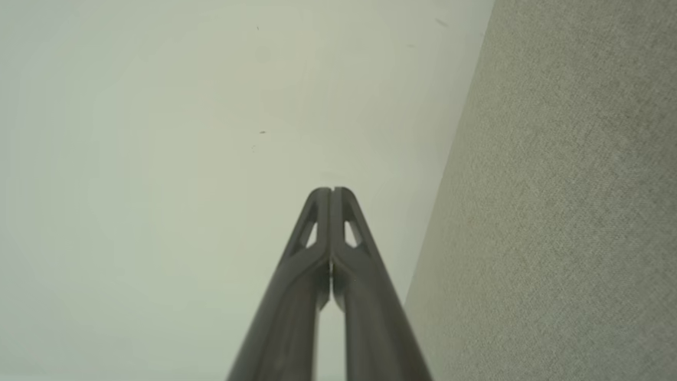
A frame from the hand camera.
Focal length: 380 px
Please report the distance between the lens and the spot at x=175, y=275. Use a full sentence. From where the picture was taken, the spot at x=175, y=275 is about 77.7 cm away.
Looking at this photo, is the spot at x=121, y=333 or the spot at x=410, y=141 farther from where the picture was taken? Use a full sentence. From the camera's viewpoint, the farther of the spot at x=121, y=333 and the spot at x=410, y=141 is the spot at x=121, y=333.
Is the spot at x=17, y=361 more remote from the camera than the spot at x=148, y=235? yes
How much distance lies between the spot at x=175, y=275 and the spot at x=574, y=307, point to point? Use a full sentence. The direct distance between the spot at x=175, y=275 and the spot at x=574, y=307 works out to 73.8 cm.
